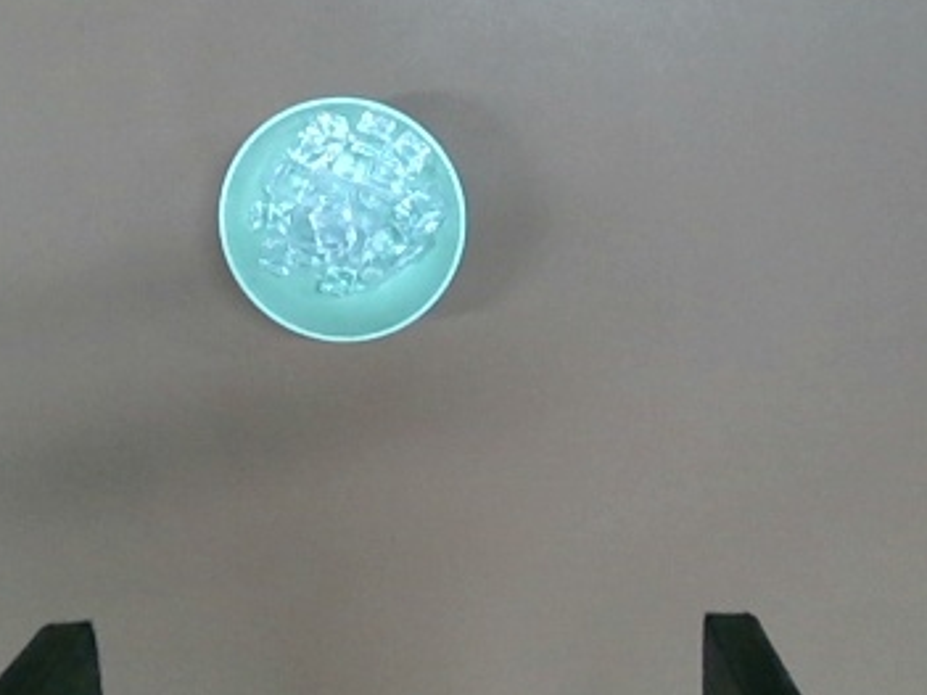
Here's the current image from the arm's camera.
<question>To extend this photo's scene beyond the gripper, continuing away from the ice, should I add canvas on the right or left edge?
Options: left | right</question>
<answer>right</answer>
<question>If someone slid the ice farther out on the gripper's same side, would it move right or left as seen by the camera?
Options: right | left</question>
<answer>left</answer>
